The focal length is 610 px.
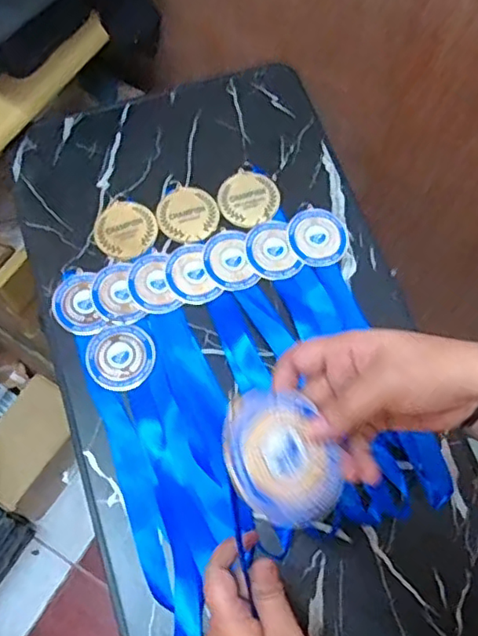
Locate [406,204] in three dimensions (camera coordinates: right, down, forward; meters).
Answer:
(0.261, -0.177, 0.958)

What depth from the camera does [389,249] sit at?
104.4 cm

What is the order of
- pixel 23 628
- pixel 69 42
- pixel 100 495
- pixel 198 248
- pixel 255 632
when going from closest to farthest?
pixel 255 632
pixel 100 495
pixel 198 248
pixel 69 42
pixel 23 628

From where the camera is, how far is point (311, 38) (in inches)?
32.45

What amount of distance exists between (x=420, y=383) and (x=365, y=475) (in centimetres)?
6.9

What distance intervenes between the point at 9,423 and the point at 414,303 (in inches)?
31.93

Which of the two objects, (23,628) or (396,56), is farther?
(23,628)

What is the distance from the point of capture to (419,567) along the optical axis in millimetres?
591

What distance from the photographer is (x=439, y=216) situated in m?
0.941

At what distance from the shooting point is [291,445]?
0.351 meters

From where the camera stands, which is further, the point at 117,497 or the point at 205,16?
the point at 205,16

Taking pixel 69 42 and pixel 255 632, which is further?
pixel 69 42

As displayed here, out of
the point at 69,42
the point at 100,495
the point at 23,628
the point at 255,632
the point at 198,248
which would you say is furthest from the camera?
the point at 23,628

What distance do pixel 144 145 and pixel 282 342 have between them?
0.317 meters

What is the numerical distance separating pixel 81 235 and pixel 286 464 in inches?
18.80

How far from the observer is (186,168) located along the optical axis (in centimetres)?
76.8

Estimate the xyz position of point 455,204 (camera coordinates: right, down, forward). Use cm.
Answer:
(32.1, -16.8, 91.0)

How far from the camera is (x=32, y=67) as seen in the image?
78.7 cm

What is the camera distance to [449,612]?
22.60 inches

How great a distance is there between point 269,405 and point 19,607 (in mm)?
1137

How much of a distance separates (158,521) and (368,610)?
224 millimetres

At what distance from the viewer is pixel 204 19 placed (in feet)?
2.839

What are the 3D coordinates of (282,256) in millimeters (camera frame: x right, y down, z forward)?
(52, -72, 721)
